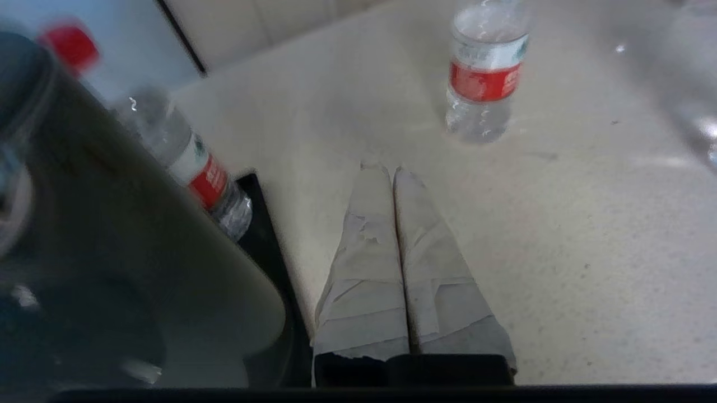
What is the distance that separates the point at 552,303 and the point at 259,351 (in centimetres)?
20.2

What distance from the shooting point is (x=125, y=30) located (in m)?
1.42

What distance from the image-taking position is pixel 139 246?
129mm

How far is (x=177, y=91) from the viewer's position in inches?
19.36

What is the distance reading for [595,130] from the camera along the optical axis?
33.7 centimetres

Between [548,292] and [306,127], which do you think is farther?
[306,127]

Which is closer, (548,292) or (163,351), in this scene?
(163,351)

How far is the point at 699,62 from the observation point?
0.36 meters

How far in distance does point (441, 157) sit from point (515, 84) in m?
0.09

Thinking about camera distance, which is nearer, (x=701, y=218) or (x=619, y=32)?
(x=701, y=218)

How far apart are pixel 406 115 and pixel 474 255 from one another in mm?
178

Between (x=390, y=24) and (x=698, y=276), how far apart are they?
0.44 m

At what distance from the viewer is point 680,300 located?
23.8cm

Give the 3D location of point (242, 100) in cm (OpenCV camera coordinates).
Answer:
(-14.9, -13.1, 45.6)

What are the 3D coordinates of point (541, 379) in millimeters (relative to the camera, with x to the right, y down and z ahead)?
(117, 113, 230)

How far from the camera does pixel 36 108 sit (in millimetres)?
92

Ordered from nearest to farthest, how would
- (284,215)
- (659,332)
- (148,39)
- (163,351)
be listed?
(163,351) < (659,332) < (284,215) < (148,39)

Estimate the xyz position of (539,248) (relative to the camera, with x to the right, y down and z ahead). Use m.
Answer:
(0.140, 0.035, 0.279)

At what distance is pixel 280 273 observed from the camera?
1.006 feet

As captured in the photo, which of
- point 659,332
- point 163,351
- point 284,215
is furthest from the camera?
point 284,215

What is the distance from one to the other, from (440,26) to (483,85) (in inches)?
9.15

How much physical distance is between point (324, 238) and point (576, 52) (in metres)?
0.35

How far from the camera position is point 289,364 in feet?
0.83
